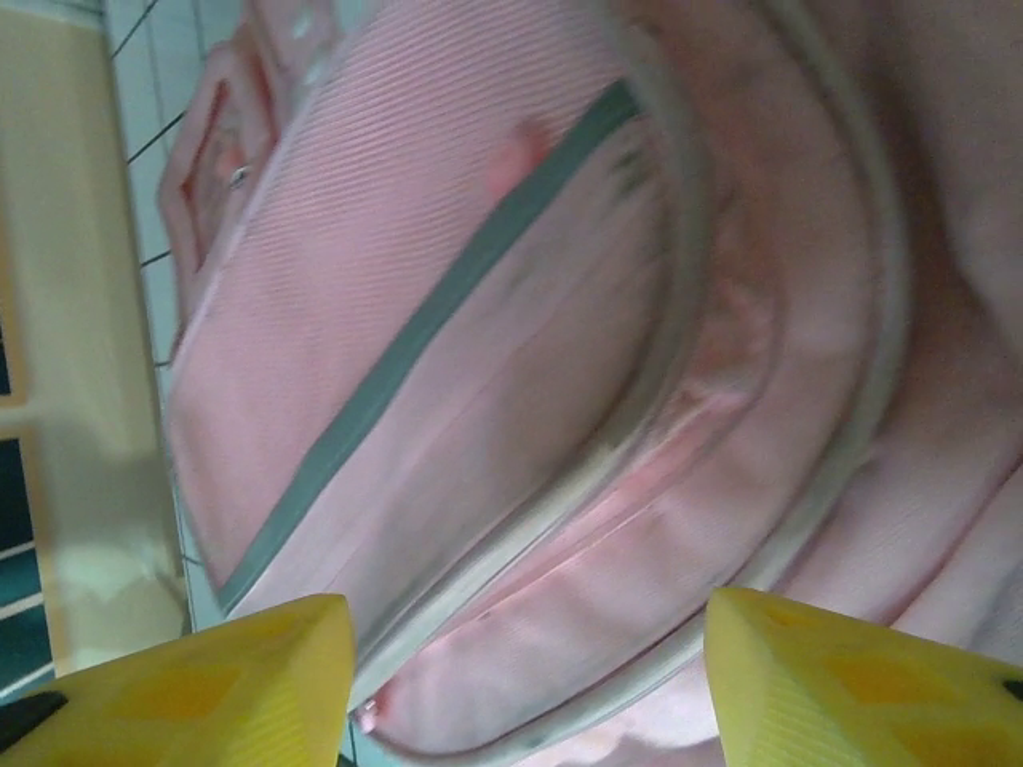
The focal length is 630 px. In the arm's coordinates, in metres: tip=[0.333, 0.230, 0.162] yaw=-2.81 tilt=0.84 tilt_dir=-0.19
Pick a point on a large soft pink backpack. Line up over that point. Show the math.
Large soft pink backpack: pixel (577, 334)
Spot straight below the gripper: (676, 549)
Offset right in the image ≈ -0.007 m
Offset up in the image ≈ 0.041 m
Image right, in the arm's axes = (cos(yaw), sin(yaw)) = (cos(-2.81), sin(-2.81)) = (-0.946, -0.326)
Image up, in the arm's axes = (-sin(yaw), cos(yaw)) = (0.326, -0.946)
Move = offset right × image right + offset up × image up = -0.007 × (-0.946, -0.326) + 0.041 × (0.326, -0.946) = (0.020, -0.037) m
Target = tip + move = (0.333, 0.230) + (0.020, -0.037) = (0.353, 0.193) m
Length of the move = √(0.020² + (-0.037)²) = 0.042 m
Lined up to begin with (within 0.02 m)? 0.042 ≥ 0.02, so no
